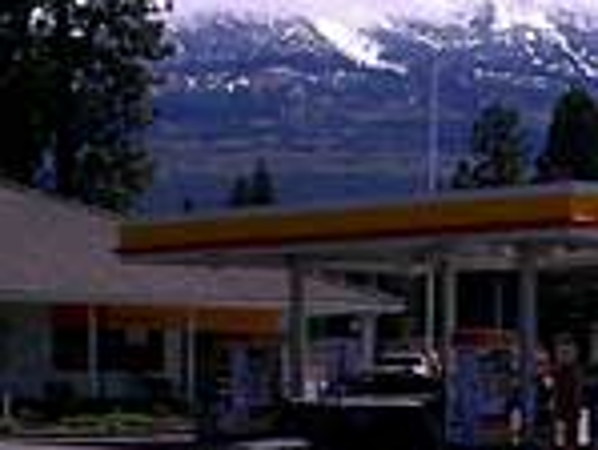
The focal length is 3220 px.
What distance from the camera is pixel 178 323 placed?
76931 mm

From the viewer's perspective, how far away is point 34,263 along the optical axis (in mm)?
74774

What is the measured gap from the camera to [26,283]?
73088 millimetres

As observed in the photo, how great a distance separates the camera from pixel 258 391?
64.0 m

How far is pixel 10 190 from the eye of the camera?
8012cm

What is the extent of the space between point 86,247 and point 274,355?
10946 mm

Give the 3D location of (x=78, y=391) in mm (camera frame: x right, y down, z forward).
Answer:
(-5127, 3872, 75122)

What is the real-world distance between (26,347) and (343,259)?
11616 mm

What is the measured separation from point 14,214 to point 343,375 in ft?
60.7

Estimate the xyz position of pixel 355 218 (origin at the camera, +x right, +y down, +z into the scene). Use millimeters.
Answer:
(1061, -113, 60839)

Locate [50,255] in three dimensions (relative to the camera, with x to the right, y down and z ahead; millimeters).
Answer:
(-5828, 706, 75766)

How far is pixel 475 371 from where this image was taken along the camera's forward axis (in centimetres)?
5815

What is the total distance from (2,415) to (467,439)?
15.6m

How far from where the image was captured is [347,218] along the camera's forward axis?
6116cm

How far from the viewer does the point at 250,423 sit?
59178mm

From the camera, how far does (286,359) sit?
67.4m
